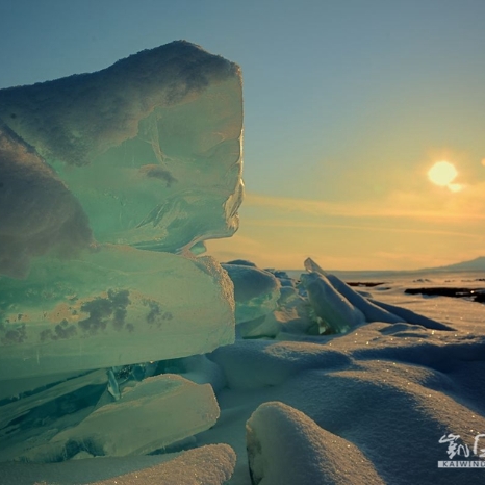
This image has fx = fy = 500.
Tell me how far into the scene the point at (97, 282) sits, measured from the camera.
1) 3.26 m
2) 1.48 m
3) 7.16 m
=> 2) 1.48 m
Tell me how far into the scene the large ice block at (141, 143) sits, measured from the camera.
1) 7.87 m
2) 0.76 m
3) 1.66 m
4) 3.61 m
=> 3) 1.66 m
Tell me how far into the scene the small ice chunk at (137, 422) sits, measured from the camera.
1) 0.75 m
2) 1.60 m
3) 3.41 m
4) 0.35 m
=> 2) 1.60 m
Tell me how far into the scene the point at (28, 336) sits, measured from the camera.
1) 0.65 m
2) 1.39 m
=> 2) 1.39 m
